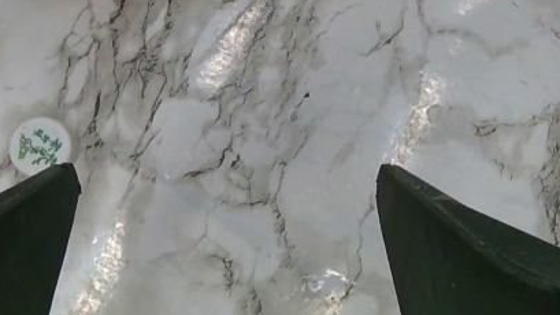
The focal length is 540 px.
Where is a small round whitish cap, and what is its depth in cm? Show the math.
Position in the image: (41, 144)
Endpoints: (10, 155), (69, 133)
Span in pixels = √((69 − 10)² + (155 − 133)²) = 63 px
Physical span ≈ 2.9 cm
Distance from the camera = focal length × physical span ÷ span in pixels = 540 × 2.9 ÷ 63 = 24.9 cm
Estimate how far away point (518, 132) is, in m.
0.282
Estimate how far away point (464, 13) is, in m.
0.288
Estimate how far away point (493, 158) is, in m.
0.280
